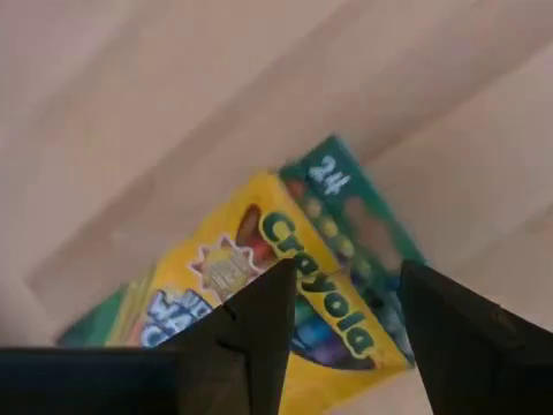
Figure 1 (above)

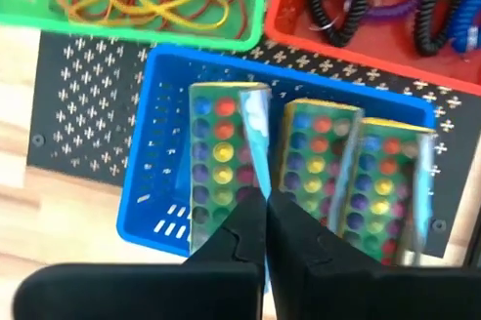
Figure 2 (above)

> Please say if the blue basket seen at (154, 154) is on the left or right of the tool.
left
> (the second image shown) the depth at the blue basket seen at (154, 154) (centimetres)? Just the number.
19.2
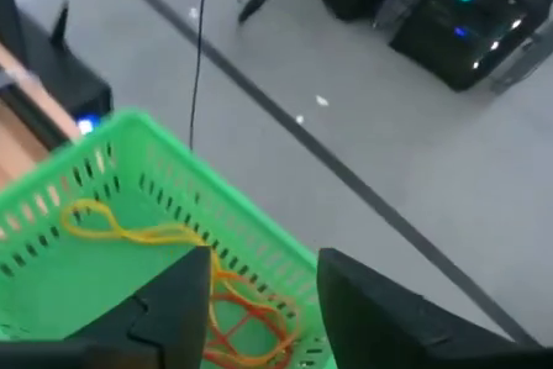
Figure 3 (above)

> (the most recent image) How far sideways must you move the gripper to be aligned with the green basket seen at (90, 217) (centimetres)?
left: 9.0
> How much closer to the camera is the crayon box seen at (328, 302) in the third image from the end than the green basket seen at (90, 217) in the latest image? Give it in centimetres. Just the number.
11.0
